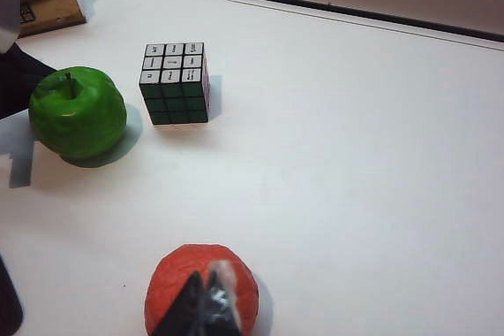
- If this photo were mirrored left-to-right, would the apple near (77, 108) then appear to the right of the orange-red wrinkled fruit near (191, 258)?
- yes
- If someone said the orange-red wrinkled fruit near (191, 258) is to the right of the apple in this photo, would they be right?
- yes
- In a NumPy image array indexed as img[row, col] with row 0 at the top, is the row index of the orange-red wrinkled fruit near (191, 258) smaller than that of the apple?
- no
